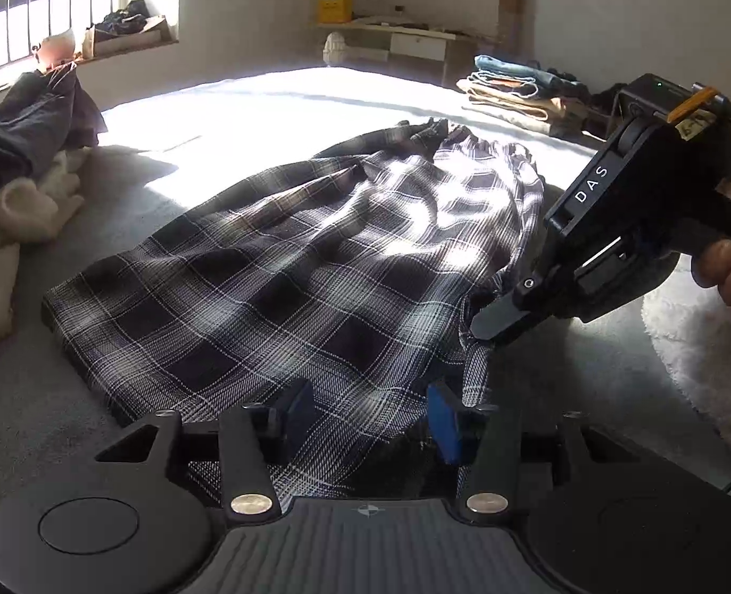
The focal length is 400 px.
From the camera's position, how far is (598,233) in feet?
0.53

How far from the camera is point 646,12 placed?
1062 millimetres

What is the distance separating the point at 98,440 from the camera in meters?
0.16

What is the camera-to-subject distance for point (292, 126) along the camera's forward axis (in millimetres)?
559

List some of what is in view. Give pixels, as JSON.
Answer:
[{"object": "grey bed", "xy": [22, 414]}]

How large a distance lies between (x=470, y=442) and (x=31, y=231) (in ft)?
1.26

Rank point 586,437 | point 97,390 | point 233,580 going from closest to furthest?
point 233,580, point 586,437, point 97,390

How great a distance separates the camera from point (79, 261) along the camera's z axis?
0.27 meters

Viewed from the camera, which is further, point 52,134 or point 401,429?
point 52,134

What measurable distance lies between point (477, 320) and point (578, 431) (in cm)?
11.9

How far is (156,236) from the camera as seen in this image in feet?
0.86

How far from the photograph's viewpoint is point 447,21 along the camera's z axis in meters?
1.68

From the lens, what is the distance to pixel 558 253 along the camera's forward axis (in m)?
0.17

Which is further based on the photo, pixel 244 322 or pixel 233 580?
pixel 244 322

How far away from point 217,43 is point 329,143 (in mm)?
1456

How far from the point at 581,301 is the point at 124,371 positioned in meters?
0.25

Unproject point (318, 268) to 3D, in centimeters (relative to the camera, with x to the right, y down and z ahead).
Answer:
(-3.1, -1.9, 26.3)

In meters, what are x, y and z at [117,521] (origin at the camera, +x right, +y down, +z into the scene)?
(-0.040, 0.036, 0.047)
